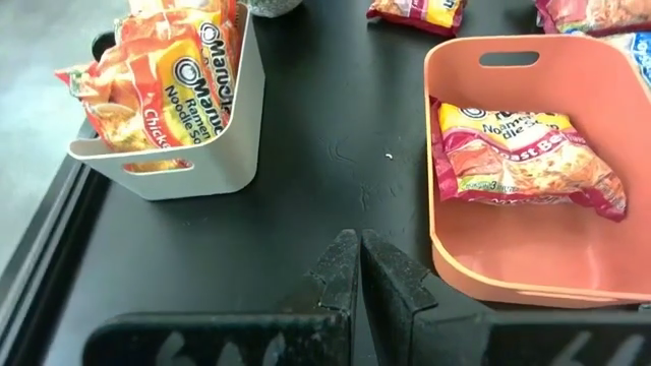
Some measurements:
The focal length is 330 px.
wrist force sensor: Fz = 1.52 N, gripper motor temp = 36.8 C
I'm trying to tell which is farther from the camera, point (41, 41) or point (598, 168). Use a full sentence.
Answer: Between point (41, 41) and point (598, 168), the greater distance from the camera belongs to point (41, 41).
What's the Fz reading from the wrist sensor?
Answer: 1.52 N
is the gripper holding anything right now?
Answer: no, nothing
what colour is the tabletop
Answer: black
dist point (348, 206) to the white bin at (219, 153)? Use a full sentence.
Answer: The vector from point (348, 206) to the white bin at (219, 153) has a length of 4.6 inches.
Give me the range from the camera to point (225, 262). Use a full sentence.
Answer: Point (225, 262) appears at a camera distance of 11.0 inches.
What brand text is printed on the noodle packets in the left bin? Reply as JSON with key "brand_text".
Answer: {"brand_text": "Maruchan"}
